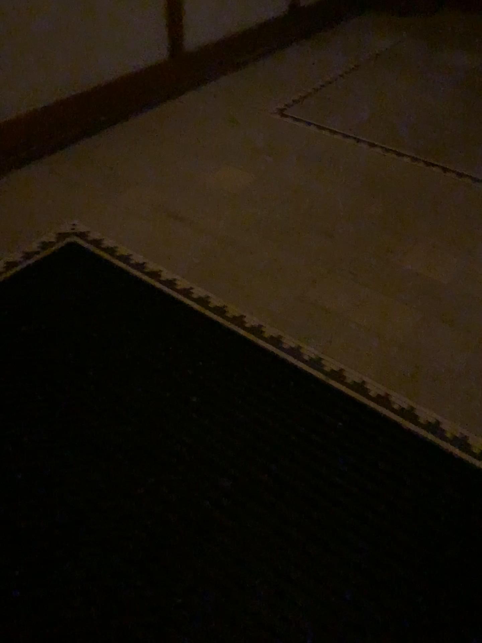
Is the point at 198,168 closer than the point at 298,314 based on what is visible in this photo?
No

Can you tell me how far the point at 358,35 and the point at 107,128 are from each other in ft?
8.00

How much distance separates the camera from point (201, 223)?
2262 millimetres

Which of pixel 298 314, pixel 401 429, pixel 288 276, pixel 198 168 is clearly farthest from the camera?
pixel 198 168

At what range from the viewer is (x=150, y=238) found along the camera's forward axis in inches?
85.3

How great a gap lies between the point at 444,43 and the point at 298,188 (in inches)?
103

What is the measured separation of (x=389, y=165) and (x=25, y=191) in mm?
1763

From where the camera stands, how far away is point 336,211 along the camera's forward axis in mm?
2391

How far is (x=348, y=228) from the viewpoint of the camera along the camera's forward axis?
2297 mm

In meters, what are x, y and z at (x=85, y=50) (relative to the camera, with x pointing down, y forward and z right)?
(-1.30, 2.62, -0.76)

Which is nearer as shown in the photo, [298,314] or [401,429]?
[401,429]

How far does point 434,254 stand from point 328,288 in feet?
1.72

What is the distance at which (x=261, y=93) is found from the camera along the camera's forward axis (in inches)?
131

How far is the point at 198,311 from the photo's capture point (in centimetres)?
187

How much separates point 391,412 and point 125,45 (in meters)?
2.34

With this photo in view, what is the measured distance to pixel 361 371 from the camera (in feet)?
5.58

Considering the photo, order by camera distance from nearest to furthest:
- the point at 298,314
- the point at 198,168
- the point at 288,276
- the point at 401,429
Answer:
1. the point at 401,429
2. the point at 298,314
3. the point at 288,276
4. the point at 198,168

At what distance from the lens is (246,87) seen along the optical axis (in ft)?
11.1

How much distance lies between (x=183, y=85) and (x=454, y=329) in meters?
2.28

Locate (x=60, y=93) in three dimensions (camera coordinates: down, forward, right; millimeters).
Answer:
(-1079, 2600, -875)

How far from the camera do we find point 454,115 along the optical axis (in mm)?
3201

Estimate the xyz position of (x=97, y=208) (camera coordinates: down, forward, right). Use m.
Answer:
(-0.46, 2.31, -0.61)
